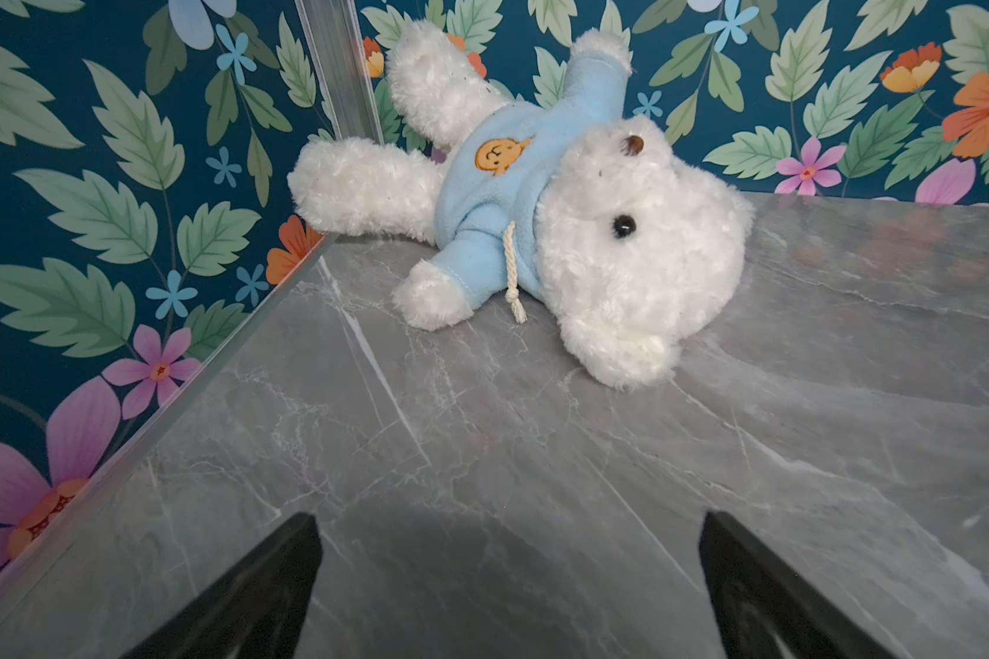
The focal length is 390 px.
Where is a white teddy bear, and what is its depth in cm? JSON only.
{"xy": [561, 206], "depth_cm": 20.9}
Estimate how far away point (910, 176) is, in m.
0.380
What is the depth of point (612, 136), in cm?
20.0
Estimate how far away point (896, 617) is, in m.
0.149
